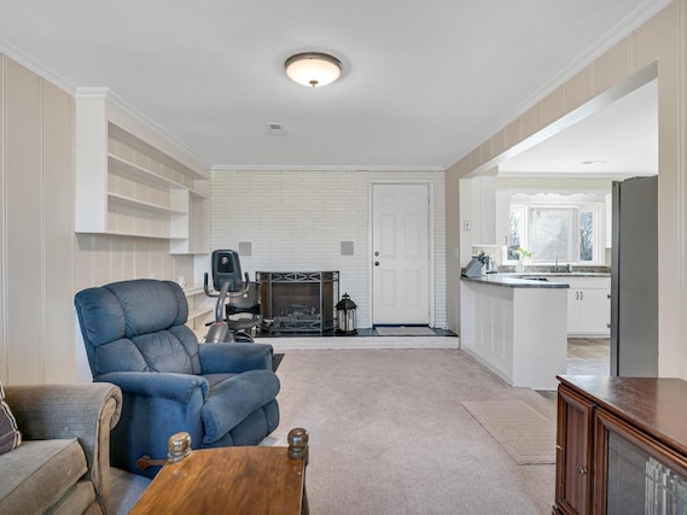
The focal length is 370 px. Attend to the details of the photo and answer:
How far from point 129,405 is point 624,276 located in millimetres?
3065

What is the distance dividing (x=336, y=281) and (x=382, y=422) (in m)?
2.75

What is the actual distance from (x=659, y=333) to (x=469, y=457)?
1208mm

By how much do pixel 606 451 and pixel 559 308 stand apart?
2.23m

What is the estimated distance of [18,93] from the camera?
7.40ft

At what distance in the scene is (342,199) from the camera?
5285 mm

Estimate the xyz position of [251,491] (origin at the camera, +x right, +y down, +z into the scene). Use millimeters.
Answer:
(-302, 770, 1226)

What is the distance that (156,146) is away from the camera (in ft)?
11.6

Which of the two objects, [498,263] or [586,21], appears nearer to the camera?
[586,21]

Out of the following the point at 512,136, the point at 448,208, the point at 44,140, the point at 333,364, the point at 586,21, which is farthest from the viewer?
the point at 448,208

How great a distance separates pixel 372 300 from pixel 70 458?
4.16 metres

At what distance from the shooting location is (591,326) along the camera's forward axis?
529 centimetres

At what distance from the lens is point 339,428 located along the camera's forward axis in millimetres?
2584

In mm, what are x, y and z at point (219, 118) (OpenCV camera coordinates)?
(-1113, -1244, 3334)

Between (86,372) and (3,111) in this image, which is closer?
(3,111)

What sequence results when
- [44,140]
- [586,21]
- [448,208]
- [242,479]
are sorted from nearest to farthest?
[242,479], [586,21], [44,140], [448,208]

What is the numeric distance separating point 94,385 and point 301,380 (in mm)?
2085

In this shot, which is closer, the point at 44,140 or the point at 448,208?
the point at 44,140

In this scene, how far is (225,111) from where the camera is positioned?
316 cm

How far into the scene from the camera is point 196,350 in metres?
2.60

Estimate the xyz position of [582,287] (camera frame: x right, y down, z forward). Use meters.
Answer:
(3.40, 0.43, 5.30)

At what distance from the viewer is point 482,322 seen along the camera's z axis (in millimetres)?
4233

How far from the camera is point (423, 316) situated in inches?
212
